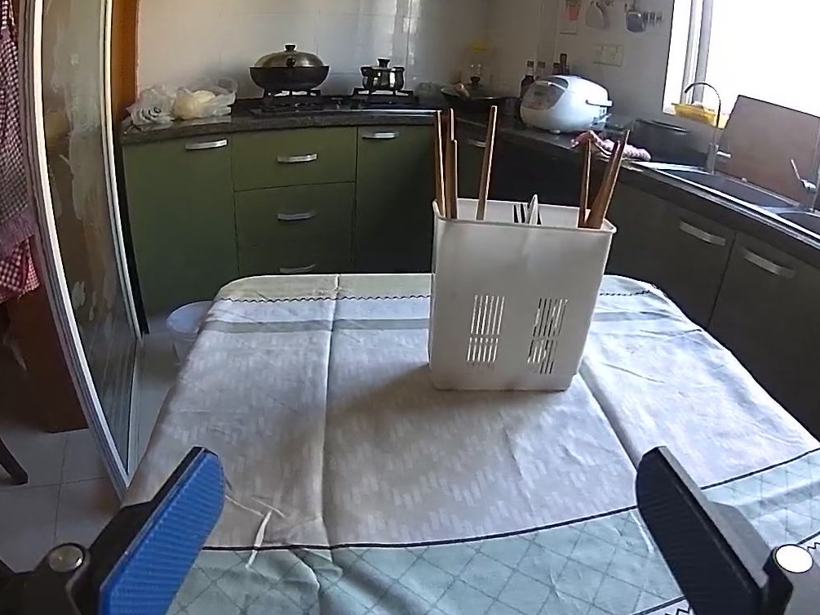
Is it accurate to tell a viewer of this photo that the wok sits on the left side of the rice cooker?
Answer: yes
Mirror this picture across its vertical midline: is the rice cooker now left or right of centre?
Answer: left
